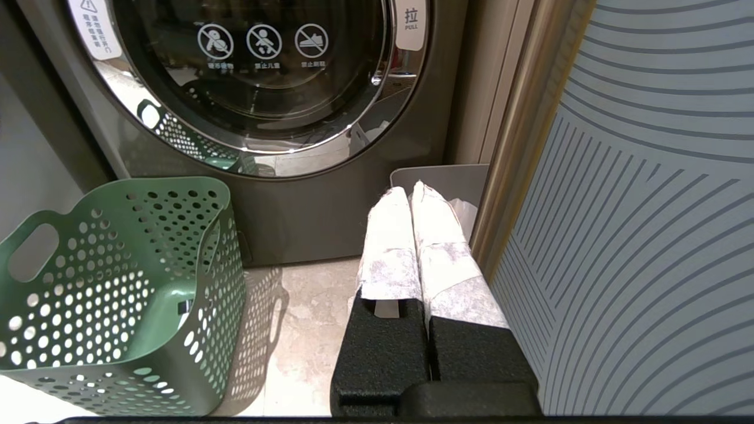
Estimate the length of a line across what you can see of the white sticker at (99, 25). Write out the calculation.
Real span ≈ 5.1 cm
Edges: (79, 33), (111, 22)
Span in pixels = sqrt((111 - 79)^2 + (33 - 22)^2) = 34 px
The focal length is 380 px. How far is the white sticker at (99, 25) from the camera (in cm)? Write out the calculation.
Distance from the camera = focal length * real span / span in pixels = 380 * 5.1 / 34 = 57.0 cm
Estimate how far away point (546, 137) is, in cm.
31.7
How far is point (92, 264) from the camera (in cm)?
70.1
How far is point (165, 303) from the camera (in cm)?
87.8
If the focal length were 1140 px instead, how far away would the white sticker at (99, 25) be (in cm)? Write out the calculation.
Distance from the camera = focal length * real span / span in pixels = 1140 * 5.1 / 34 = 171.0 cm
